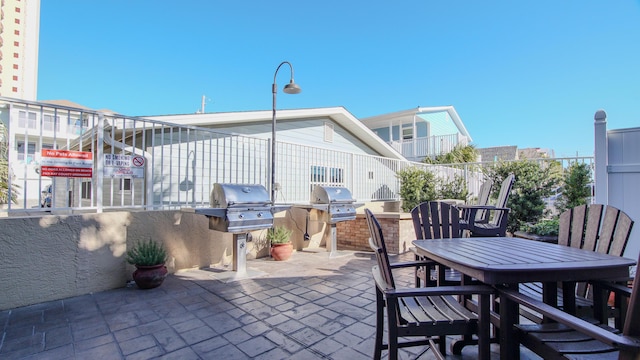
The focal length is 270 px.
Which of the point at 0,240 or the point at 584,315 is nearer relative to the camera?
the point at 584,315

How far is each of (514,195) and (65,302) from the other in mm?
7619

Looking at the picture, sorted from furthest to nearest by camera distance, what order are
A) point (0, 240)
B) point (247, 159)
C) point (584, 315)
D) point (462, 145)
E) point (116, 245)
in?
point (462, 145), point (247, 159), point (116, 245), point (0, 240), point (584, 315)

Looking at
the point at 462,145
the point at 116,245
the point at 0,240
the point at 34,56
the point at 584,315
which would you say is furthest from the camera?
the point at 462,145

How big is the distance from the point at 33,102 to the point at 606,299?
18.2 ft

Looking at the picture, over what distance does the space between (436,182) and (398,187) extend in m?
1.28

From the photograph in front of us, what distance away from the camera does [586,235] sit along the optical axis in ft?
7.63

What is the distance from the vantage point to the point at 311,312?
9.45 feet

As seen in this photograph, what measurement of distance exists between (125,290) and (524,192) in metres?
7.27

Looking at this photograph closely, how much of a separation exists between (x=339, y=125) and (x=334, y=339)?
8.97 metres

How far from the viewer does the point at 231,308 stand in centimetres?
299

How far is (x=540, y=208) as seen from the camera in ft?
18.4

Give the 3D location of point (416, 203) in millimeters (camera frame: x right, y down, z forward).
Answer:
(2631, 641, 7469)

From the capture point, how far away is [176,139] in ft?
19.5

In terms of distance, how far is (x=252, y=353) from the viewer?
6.89ft

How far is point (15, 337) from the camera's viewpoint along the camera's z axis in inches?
92.0

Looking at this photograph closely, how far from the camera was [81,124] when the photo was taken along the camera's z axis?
11.8ft

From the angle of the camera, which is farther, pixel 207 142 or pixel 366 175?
pixel 366 175

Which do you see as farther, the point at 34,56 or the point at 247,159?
the point at 34,56

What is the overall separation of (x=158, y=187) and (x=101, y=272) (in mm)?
1635

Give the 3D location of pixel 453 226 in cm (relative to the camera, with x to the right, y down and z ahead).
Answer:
(153, 53, 314)

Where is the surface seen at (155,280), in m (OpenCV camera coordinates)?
(-2.15, 1.31, 3.57)

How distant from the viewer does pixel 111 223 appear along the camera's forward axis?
141 inches
